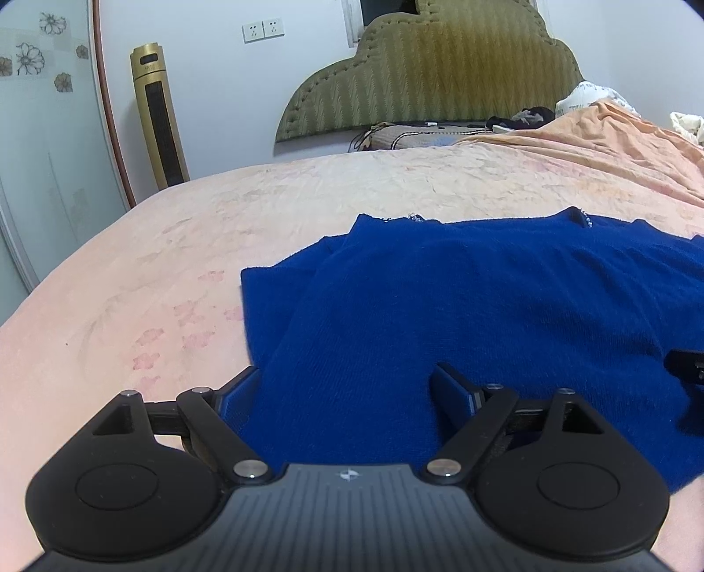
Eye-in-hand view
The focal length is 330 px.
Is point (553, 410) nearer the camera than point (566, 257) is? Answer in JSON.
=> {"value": true}
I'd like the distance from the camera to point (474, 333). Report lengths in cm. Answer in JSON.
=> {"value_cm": 15.0}
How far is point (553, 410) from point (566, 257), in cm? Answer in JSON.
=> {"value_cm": 15.2}
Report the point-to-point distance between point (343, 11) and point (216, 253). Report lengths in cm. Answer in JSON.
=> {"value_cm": 140.8}
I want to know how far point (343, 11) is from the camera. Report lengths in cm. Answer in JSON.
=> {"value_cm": 103.7}
